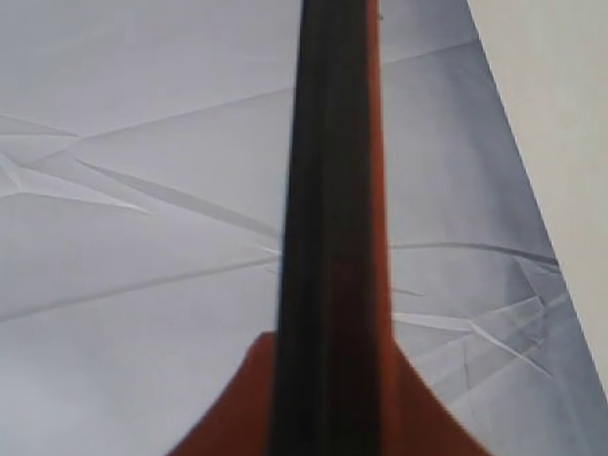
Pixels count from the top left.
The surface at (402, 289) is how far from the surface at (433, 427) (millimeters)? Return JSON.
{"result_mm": 506}

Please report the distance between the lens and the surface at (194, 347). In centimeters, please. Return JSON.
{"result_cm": 54.2}

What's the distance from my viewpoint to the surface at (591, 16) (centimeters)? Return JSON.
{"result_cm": 43.5}

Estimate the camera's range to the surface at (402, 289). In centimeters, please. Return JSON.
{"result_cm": 58.6}

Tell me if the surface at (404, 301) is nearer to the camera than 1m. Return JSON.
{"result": true}

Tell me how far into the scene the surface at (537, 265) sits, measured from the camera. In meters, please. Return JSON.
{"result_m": 0.615}

